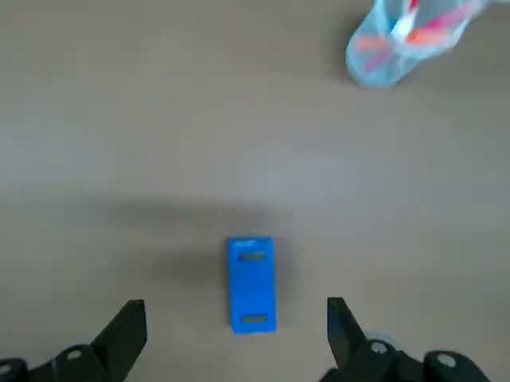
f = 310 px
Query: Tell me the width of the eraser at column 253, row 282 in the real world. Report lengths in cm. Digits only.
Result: 5.4
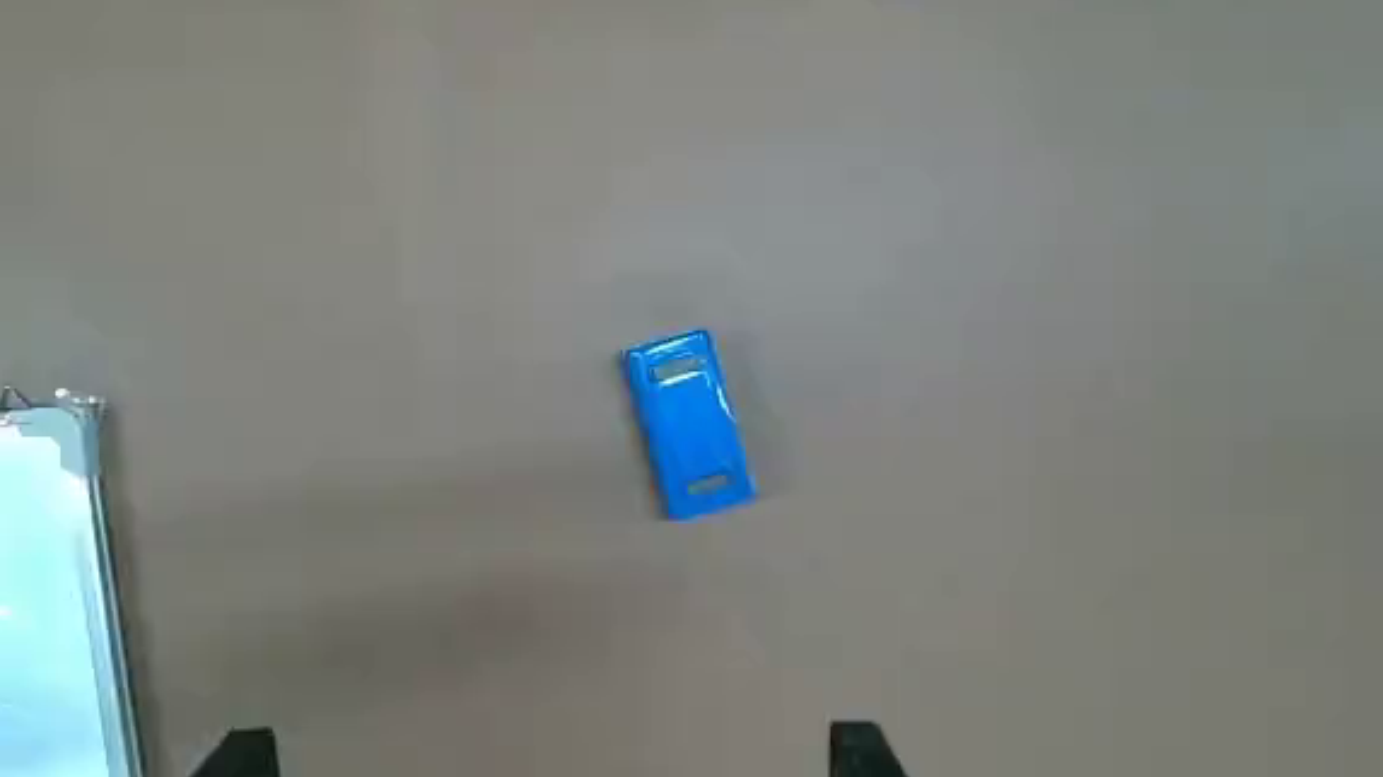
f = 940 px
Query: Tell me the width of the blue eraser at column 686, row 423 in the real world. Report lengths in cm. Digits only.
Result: 5.8
